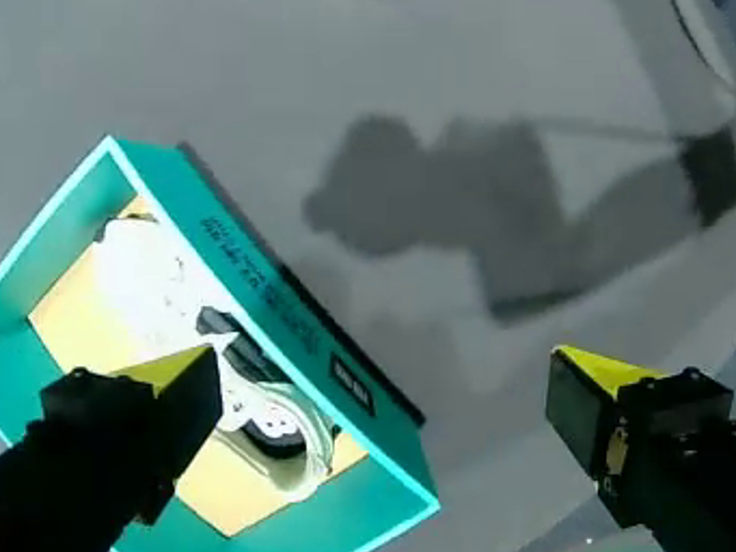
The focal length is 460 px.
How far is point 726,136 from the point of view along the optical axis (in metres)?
0.424

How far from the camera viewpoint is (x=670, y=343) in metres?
0.477

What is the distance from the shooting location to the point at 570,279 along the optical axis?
450mm

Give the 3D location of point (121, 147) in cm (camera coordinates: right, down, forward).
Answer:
(-17.2, -8.0, 27.4)

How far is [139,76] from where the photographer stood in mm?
386

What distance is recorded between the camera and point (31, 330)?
42.1cm

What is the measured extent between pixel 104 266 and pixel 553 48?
1.578 ft

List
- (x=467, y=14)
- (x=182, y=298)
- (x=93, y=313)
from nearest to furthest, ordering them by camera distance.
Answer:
(x=182, y=298), (x=467, y=14), (x=93, y=313)

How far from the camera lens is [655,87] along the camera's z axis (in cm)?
40.9

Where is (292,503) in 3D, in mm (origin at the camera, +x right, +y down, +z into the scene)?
(-90, 268, 482)

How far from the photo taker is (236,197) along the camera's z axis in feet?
1.364

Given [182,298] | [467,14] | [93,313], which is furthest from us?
[93,313]

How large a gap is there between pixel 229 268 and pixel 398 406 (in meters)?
0.235

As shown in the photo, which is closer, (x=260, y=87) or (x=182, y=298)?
(x=182, y=298)

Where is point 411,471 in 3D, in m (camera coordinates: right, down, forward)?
(0.031, 0.158, 0.342)

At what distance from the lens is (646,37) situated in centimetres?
39.6

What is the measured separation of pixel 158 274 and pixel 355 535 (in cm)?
28.1

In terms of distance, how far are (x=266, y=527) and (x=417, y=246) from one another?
36.8 centimetres

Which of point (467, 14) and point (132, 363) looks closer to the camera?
point (467, 14)

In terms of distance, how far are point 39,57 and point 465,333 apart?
1.828 feet

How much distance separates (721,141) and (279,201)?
0.529m

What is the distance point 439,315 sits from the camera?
17.70 inches
